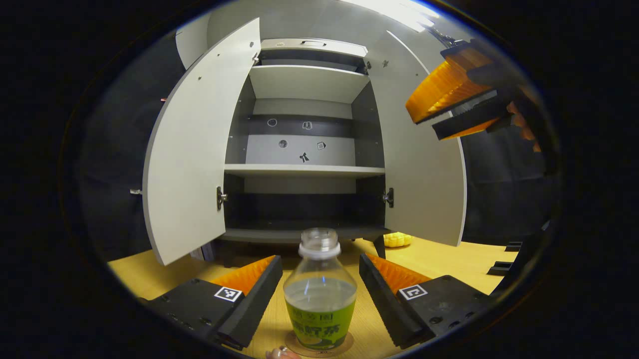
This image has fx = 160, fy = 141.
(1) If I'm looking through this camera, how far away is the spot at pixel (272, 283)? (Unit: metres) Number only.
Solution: 0.105
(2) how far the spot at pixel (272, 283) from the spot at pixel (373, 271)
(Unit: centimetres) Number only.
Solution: 8.4
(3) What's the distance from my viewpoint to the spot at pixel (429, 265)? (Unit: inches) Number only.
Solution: 13.9
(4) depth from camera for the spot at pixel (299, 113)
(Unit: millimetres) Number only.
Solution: 700
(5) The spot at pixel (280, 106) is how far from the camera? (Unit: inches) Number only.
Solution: 27.0
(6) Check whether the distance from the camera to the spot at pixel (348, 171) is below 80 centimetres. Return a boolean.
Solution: true
